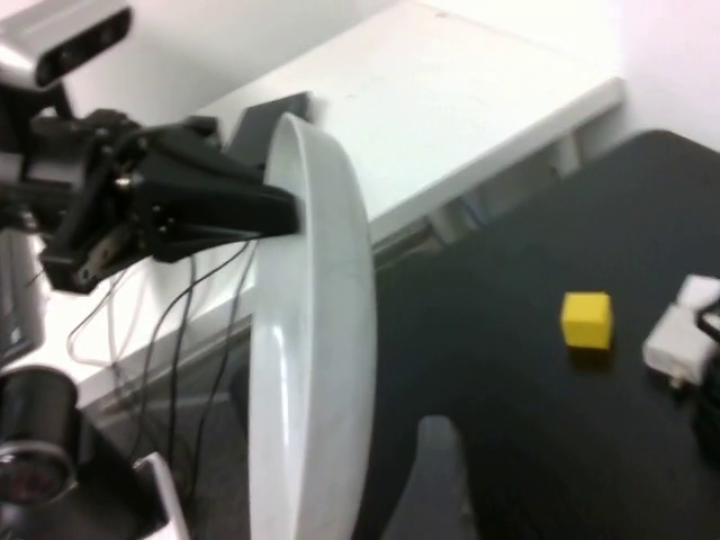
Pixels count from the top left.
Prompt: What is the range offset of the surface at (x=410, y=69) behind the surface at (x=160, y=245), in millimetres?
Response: approximately 792 millimeters

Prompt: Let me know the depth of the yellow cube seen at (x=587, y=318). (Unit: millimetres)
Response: approximately 607 millimeters

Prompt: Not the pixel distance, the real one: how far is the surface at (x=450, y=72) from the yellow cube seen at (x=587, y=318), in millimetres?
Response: approximately 582 millimeters

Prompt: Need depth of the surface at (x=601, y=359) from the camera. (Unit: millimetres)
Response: approximately 609 millimeters

